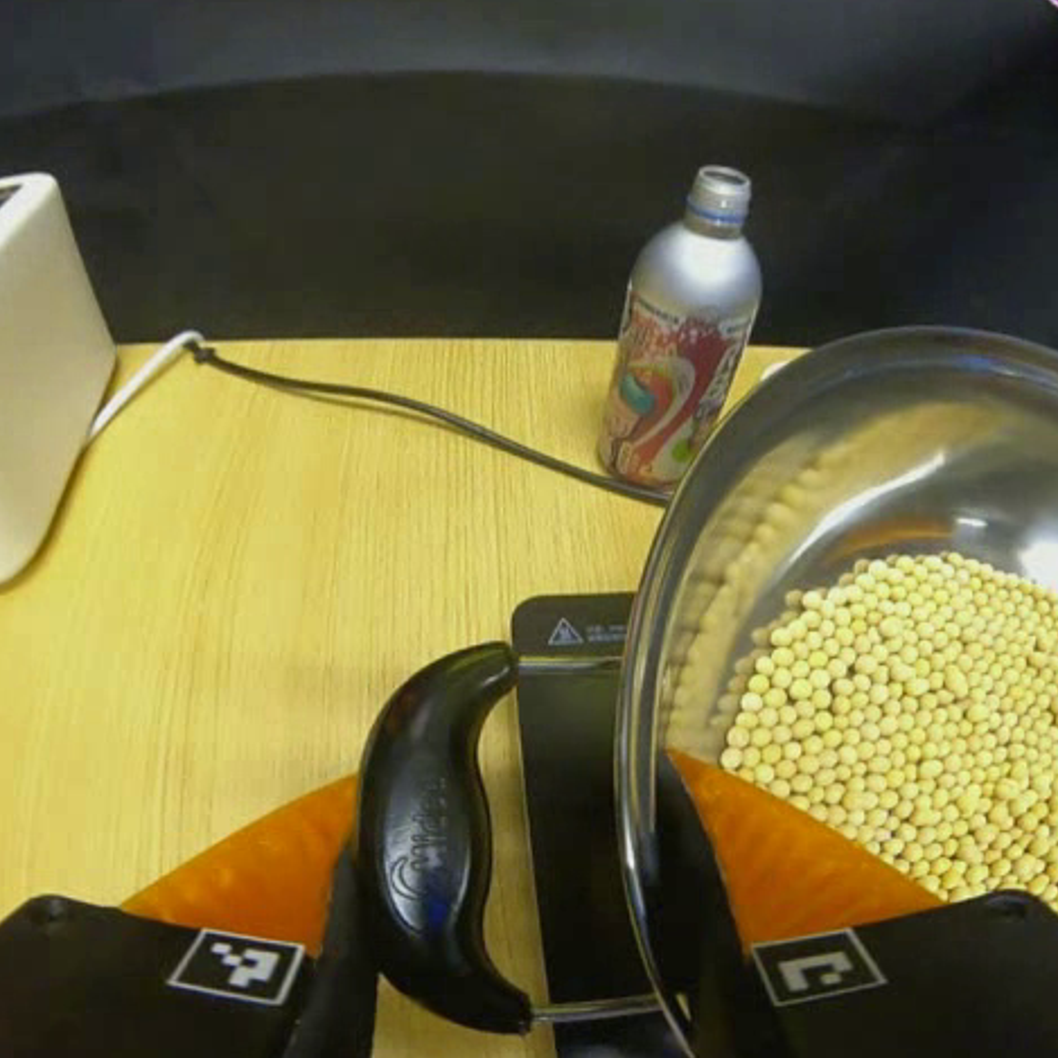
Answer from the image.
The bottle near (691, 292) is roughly 57 millimeters across.
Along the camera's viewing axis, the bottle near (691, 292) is 302 millimeters out.
